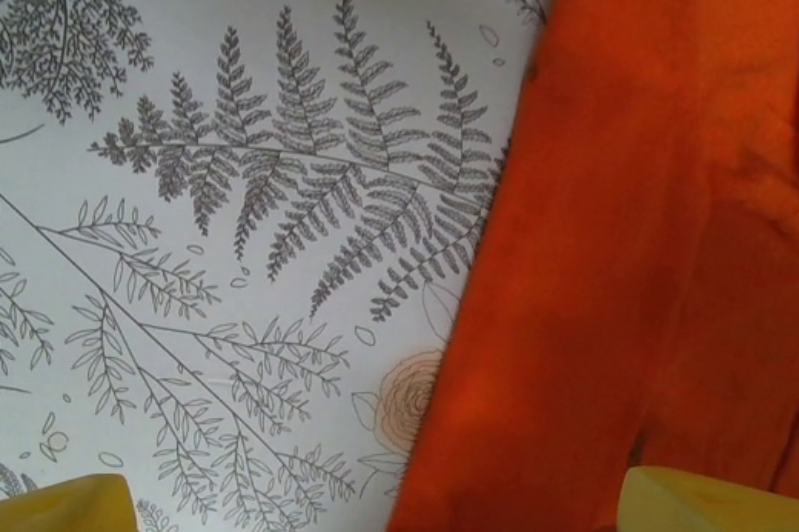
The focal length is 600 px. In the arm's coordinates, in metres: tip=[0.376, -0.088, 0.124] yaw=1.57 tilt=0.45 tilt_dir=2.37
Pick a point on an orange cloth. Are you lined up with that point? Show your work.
Orange cloth: pixel (656, 299)
Where the gripper would land: (269, 342)
Error right in the picture ≈ 0.147 m
Error up in the picture ≈ 0.006 m
Picture right, in the arm's axes = (cos(yaw), sin(yaw)) = (cos(1.57), sin(1.57)) = (0.001, 1.000)
Picture up, in the arm's axes = (-sin(yaw), cos(yaw)) = (-1.000, 0.001)
Move = error right * picture right + error up * picture up = 0.147 * (0.001, 1.000) + 0.006 * (-1.000, 0.001) = (-0.006, 0.147) m
New position = tip + move = (0.376, -0.088) + (-0.006, 0.147) = (0.370, 0.059) m
Distance to move = sqrt((-0.006)^2 + 0.147^2) = 0.147 m
Lined up (within 0.02 m)? 0.147 >= 0.02, so no
